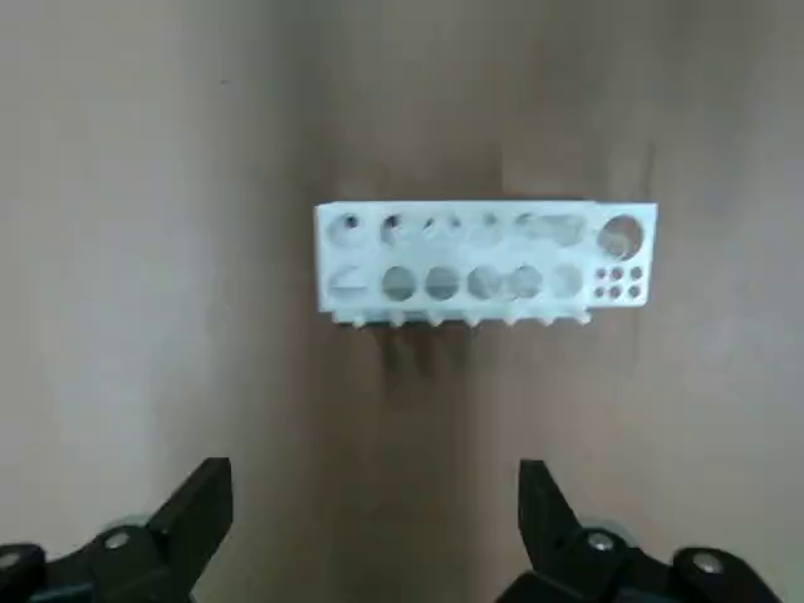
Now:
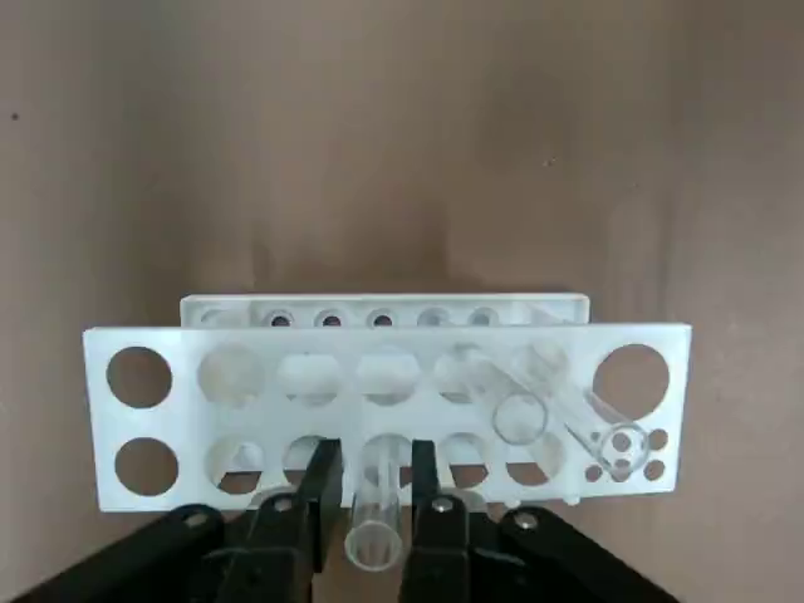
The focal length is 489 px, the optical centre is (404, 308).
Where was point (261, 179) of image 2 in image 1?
[382, 123]
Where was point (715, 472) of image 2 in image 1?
[678, 327]
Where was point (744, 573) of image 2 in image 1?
[696, 398]
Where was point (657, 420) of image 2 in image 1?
[636, 261]
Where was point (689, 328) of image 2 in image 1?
[656, 205]
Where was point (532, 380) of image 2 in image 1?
[565, 234]
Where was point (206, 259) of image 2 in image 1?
[344, 178]
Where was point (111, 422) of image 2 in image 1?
[331, 258]
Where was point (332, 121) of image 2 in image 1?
[429, 84]
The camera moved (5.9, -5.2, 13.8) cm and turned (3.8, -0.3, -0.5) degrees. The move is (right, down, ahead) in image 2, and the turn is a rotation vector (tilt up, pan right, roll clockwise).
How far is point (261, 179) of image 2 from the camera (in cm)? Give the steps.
Same point in image 1: (382, 123)
Lens distortion: small
With the camera's turn undone = (382, 123) rotated by (-3.8, 0.3, 0.5) degrees = (386, 159)
Disparity in x = 386 - 261 = 125 px
Pixels from centre = 386 - 404 = -18 px
Depth = (focal length * move right - pixels from centre * move ahead) / disparity = (489 * 5.9 - (-18) * 13.8) / 125 = (2885.1 - (-248.4)) / 125 = 3133.5 / 125 = 25.1 cm
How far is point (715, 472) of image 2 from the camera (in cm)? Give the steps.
Same point in image 1: (678, 327)
Lens distortion: small
With the camera's turn undone = (678, 327) rotated by (-3.8, 0.3, 0.5) degrees = (682, 362)
Disparity in y = 362 - 472 = -110 px
Pixels from centre = 362 - 308 = 54 px
Depth = (focal length * move down - pixels from centre * move ahead) / disparity = (489 * (-5.2) - 54 * 13.8) / (-110) = (-2542.8 - 745.2) / (-110) = -3288 / (-110) = 29.9 cm
